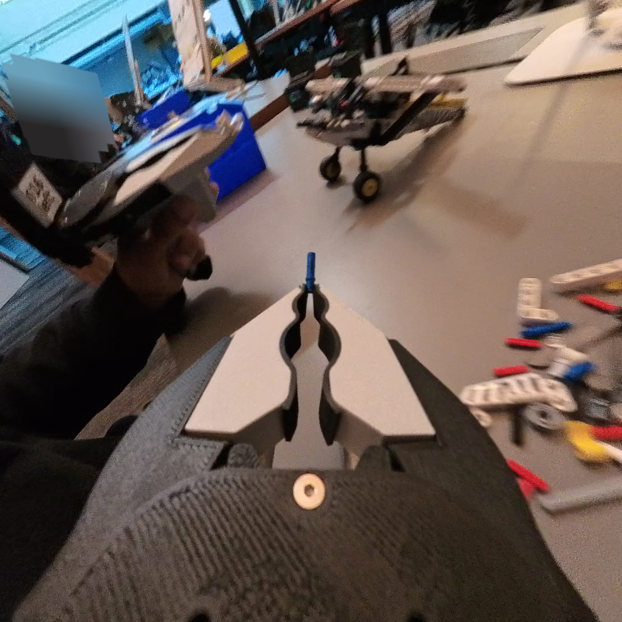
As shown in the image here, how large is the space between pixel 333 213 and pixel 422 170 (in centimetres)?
10.9

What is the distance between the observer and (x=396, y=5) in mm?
1552

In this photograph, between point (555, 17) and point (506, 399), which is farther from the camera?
point (555, 17)

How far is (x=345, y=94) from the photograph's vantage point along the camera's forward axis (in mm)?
284

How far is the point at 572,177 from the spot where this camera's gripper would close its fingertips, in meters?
0.24

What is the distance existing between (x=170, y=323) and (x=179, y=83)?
5.37 meters

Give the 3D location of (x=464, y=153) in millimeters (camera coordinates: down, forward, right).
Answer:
(-172, 284, 167)

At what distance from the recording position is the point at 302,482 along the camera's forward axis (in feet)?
0.17

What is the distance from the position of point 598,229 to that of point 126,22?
2656 mm

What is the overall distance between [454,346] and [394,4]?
2.37 meters

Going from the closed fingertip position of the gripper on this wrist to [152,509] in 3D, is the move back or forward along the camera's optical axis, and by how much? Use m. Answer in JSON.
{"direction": "back", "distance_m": 0.105}

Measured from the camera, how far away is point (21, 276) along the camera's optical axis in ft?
11.96

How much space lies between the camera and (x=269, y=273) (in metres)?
0.29

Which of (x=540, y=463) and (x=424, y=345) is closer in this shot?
(x=540, y=463)

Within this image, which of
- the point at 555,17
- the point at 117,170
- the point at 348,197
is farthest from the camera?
the point at 555,17

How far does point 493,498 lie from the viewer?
0.172ft

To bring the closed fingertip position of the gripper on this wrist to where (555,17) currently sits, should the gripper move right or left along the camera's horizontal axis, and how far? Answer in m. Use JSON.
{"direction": "right", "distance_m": 0.371}

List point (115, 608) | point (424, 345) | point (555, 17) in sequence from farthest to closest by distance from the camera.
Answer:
point (555, 17)
point (424, 345)
point (115, 608)

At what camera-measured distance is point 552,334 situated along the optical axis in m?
0.15

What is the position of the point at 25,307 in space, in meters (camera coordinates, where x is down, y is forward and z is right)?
(-0.043, 2.978, -3.263)

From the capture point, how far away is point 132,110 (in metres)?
2.17

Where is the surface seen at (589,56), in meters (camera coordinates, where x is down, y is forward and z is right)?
(-0.286, 0.294, 0.313)

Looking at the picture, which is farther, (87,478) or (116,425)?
(116,425)

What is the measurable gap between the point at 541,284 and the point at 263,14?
194.91 inches

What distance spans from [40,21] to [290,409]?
6.93 meters

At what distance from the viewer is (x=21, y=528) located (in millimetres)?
153

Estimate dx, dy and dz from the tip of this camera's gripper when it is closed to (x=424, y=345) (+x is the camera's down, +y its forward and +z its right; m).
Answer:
(0.038, 0.022, 0.076)
